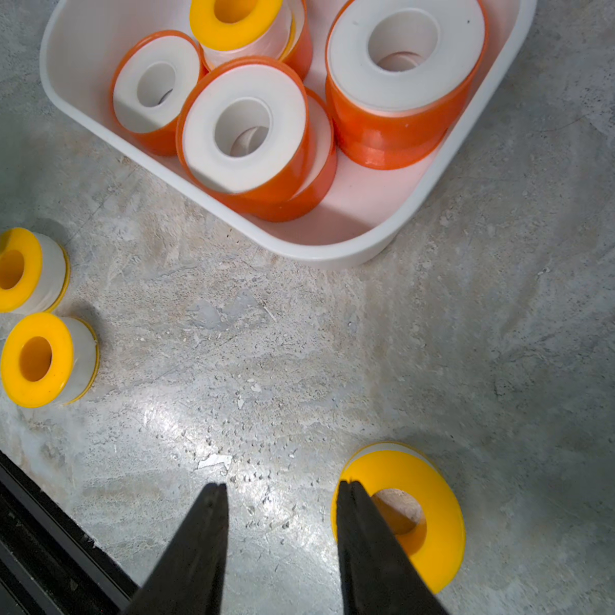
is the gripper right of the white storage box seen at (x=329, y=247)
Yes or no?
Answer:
No.
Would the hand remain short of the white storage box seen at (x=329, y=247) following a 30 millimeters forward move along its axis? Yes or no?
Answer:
Yes.
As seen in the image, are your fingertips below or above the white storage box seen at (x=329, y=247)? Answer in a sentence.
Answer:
In the image, the fingertips are below the white storage box seen at (x=329, y=247).
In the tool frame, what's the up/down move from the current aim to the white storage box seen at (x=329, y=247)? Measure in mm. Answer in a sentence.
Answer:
That's 45 millimeters up, gripper frame.
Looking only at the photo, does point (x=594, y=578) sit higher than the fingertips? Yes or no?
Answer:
No.
